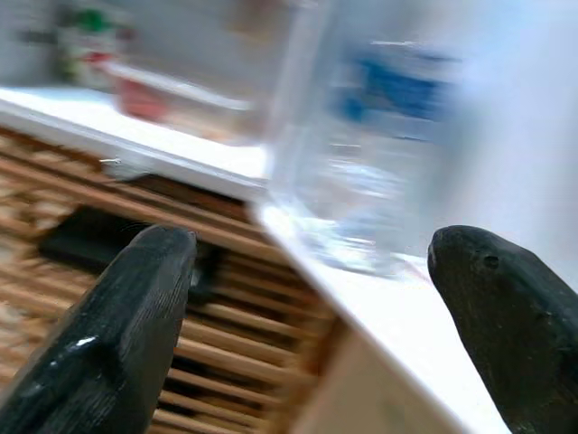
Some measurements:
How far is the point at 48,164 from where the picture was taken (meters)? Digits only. 0.425
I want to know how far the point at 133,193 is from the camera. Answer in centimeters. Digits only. 41.5
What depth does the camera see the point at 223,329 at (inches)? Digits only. 21.3
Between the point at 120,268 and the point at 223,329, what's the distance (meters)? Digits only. 0.505
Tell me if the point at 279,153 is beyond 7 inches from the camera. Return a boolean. True
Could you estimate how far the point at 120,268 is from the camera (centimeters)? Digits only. 6.8
